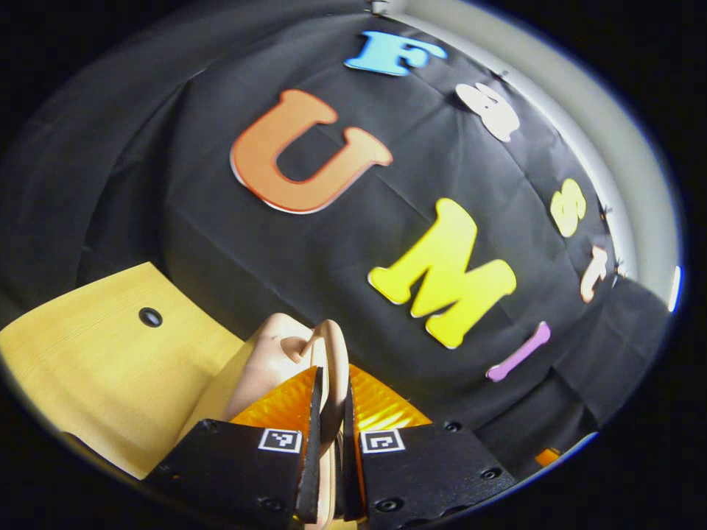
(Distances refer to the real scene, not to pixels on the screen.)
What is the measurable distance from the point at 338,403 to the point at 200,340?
0.427 metres

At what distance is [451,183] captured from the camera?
1.471 ft

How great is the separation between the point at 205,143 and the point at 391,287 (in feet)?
1.702

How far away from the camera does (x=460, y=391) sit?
2.186 ft

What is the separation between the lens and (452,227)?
1.546 feet

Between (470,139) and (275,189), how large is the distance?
45.9cm

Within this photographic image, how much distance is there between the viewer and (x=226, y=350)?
41.3 centimetres

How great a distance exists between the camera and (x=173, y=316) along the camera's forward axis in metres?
0.357

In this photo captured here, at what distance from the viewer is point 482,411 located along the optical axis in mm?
717

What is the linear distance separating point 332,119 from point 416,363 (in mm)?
694

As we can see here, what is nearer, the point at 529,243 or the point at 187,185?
the point at 187,185

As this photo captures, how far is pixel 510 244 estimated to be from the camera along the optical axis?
51.2 centimetres

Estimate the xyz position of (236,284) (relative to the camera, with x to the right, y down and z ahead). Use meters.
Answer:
(-0.242, 0.046, 0.438)

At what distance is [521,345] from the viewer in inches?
25.12

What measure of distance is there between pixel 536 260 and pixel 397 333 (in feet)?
1.614

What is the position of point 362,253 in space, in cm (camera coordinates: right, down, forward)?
(1.8, -2.5, 45.9)

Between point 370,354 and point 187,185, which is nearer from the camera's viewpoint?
point 187,185

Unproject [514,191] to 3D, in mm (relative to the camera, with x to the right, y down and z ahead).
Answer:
(424, -218, 476)

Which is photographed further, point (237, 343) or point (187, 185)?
point (237, 343)

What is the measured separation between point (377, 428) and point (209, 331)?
478 millimetres

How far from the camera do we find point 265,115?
349 mm
